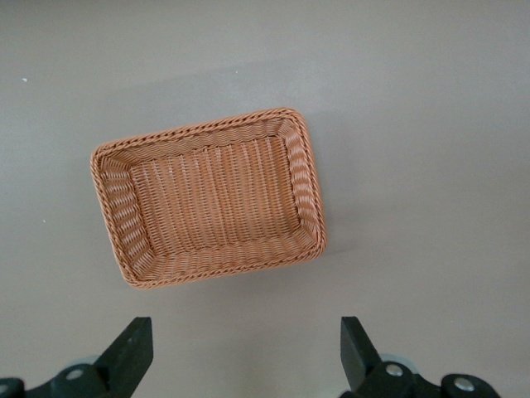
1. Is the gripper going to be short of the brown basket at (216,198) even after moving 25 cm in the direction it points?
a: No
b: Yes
b
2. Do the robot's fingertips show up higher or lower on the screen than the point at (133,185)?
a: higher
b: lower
b
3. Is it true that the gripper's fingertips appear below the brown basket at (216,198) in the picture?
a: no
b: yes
b
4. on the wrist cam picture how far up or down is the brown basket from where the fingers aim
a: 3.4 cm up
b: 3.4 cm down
a
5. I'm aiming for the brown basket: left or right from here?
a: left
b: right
a
